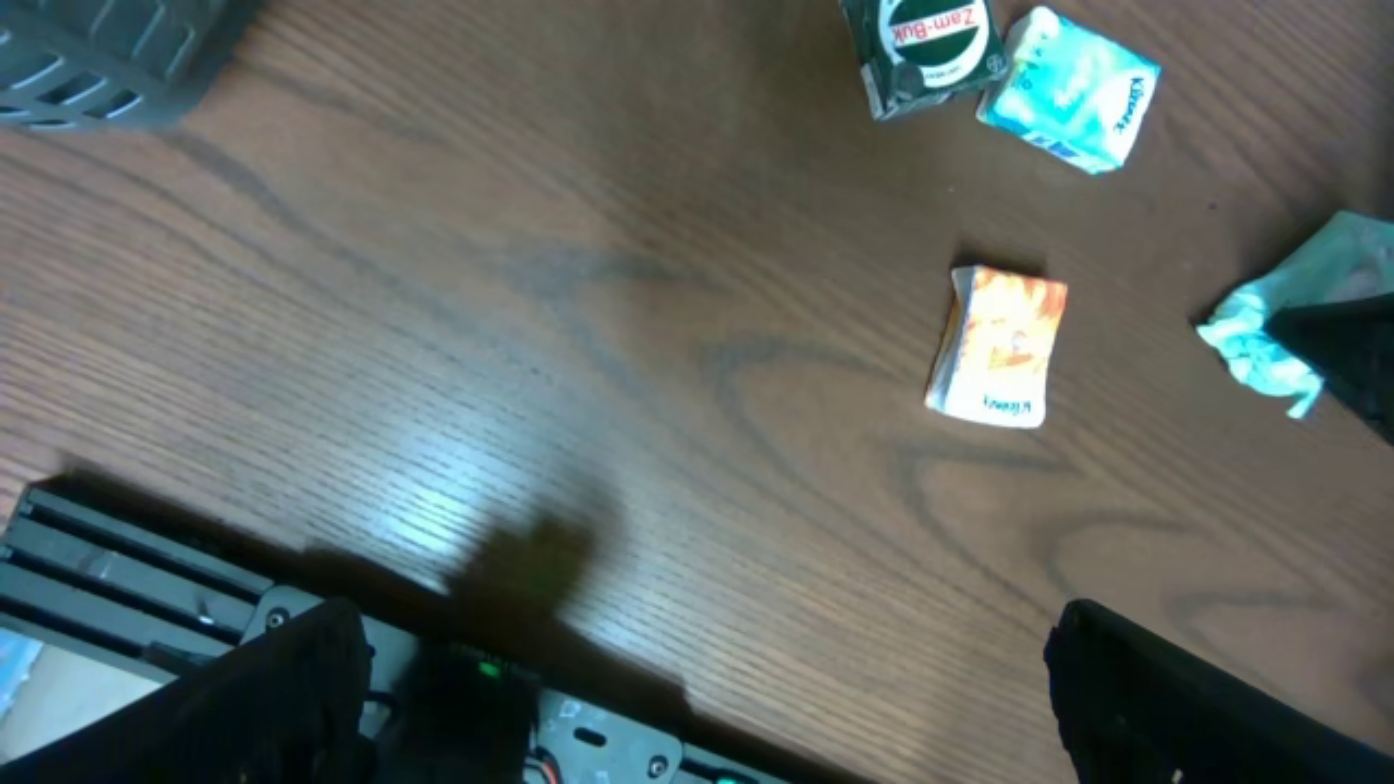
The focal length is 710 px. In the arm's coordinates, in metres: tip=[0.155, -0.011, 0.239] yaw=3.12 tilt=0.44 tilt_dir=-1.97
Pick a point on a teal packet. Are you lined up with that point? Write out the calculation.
Teal packet: at (1072, 99)
Going straight down, the gripper lands at: (610, 435)
Error right in the image ≈ 0.217 m
Error up in the image ≈ 0.166 m
Image right, in the arm's axes = (cos(yaw), sin(yaw)) = (cos(3.12), sin(3.12)) = (-1.000, 0.022)
Image up, in the arm's axes = (-sin(yaw), cos(yaw)) = (-0.022, -1.000)
Move = error right × image right + error up × image up = 0.217 × (-1.000, 0.022) + 0.166 × (-0.022, -1.000) = (-0.221, -0.161) m
New position = tip + move = (0.155, -0.011) + (-0.221, -0.161) = (-0.066, -0.172) m
Distance to move = √((-0.221)² + (-0.161)²) = 0.273 m
Lined up (within 0.02 m)? 0.273 ≥ 0.02, so no
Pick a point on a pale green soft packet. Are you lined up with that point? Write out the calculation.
Pale green soft packet: at (1338, 271)
Going straight down, the gripper lands at: (610, 435)
Error right in the image ≈ 0.368 m
Error up in the image ≈ 0.088 m
Image right, in the arm's axes = (cos(yaw), sin(yaw)) = (cos(3.12), sin(3.12)) = (-1.000, 0.022)
Image up, in the arm's axes = (-sin(yaw), cos(yaw)) = (-0.022, -1.000)
Move = error right × image right + error up × image up = 0.368 × (-1.000, 0.022) + 0.088 × (-0.022, -1.000) = (-0.370, -0.080) m
New position = tip + move = (0.155, -0.011) + (-0.370, -0.080) = (-0.215, -0.091) m
Distance to move = √((-0.370)² + (-0.080)²) = 0.379 m
Lined up (within 0.02 m)? 0.379 ≥ 0.02, so no
